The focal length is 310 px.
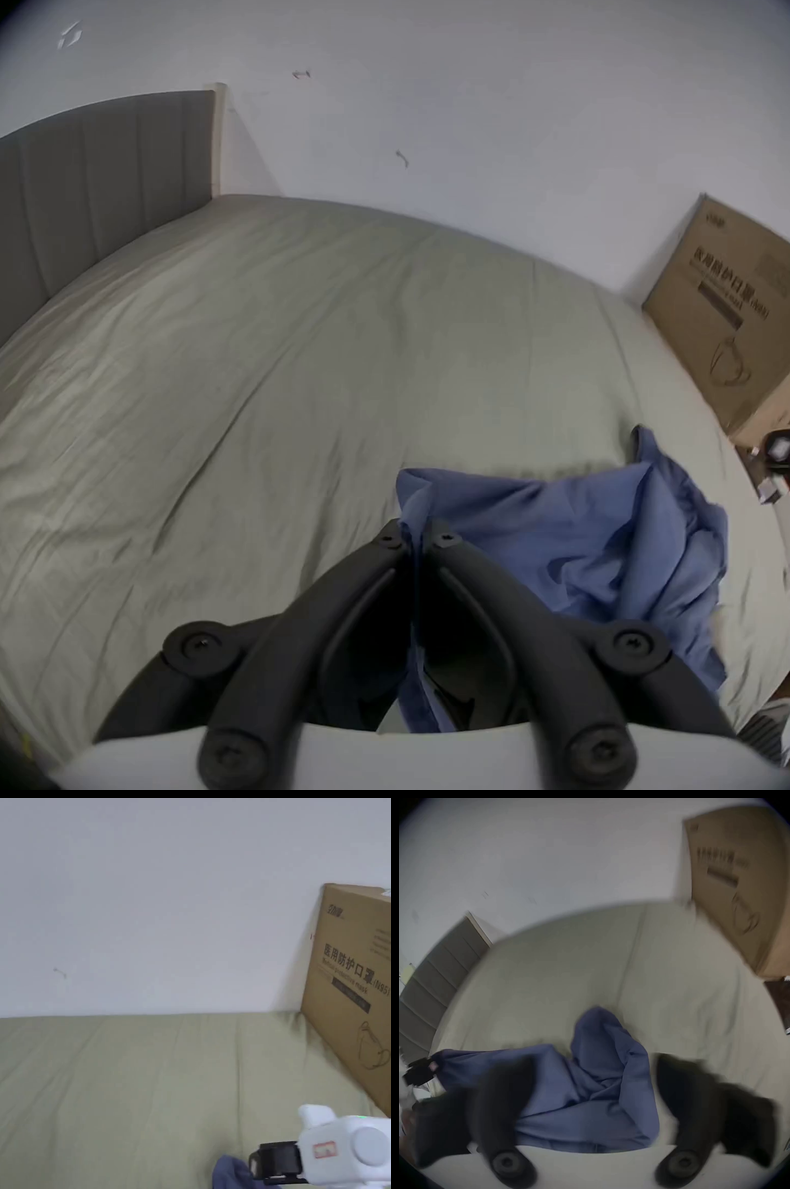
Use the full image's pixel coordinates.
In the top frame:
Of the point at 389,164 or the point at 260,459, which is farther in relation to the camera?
the point at 389,164

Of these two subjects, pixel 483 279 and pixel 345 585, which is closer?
pixel 345 585

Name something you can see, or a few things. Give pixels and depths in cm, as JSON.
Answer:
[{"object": "bed", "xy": [228, 380], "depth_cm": 28.3}, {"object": "blue shirt", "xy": [597, 535], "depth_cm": 22.6}]

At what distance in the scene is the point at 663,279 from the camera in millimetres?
731

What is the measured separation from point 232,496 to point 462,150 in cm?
89.8

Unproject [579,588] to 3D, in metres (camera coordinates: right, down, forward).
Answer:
(0.157, 0.168, 0.202)

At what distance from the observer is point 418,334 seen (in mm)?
391

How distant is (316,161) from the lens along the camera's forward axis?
0.706 meters

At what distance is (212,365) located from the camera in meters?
0.292

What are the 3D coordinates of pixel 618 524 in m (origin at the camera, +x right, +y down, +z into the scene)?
(0.212, 0.126, 0.228)

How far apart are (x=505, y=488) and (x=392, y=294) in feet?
1.061

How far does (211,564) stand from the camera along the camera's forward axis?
17.3cm

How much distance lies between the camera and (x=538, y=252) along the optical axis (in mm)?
814

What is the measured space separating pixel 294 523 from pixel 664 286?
3.917 feet

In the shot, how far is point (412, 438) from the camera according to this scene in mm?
281

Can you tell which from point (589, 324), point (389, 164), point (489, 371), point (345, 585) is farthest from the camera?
point (389, 164)

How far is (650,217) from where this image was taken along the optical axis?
0.628 m

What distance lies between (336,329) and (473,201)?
66.2cm
